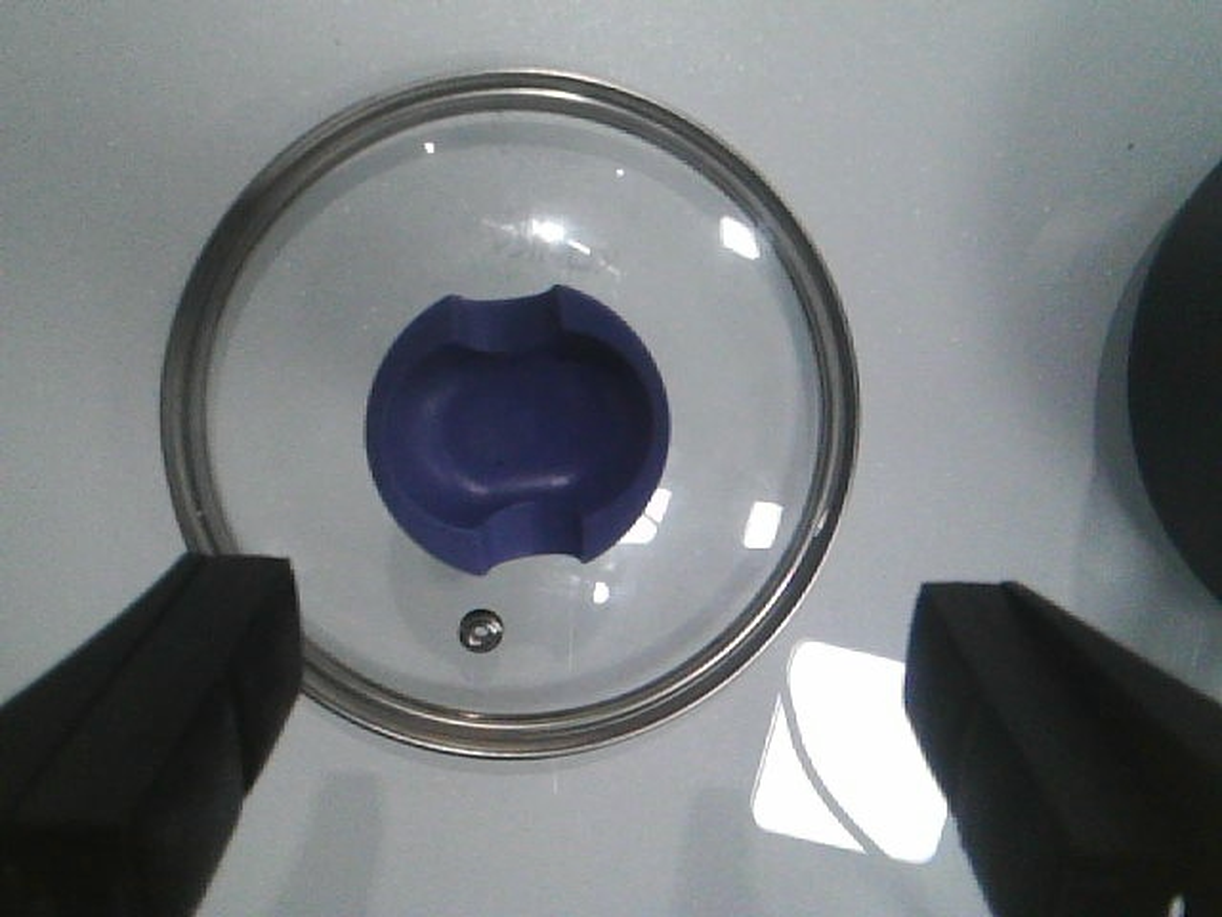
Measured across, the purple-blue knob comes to 58 millimetres.
